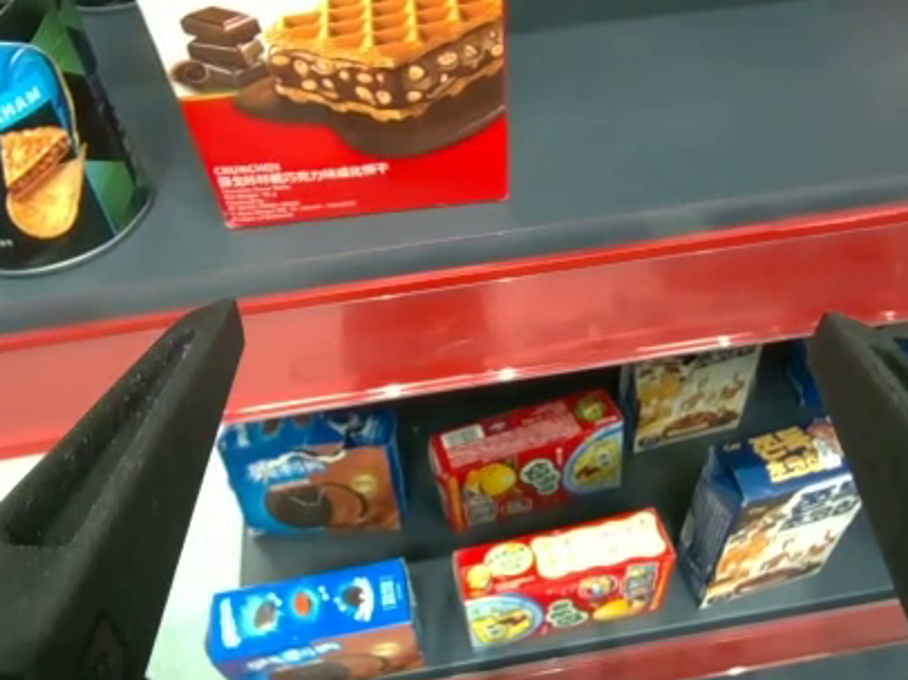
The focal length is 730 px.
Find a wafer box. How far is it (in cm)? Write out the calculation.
Position in the image: (336, 59)
Endpoints: (177, 95), (502, 95)
Span in the image = 502 - 177 = 325 px
True span ≈ 9.3 cm
Depth = focal length × true span / span in the image = 730 × 9.3 / 325 = 20.9 cm
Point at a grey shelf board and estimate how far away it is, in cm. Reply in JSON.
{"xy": [723, 106], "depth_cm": 27.5}
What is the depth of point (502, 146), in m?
0.229
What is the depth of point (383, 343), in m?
0.234
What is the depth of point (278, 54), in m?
0.198
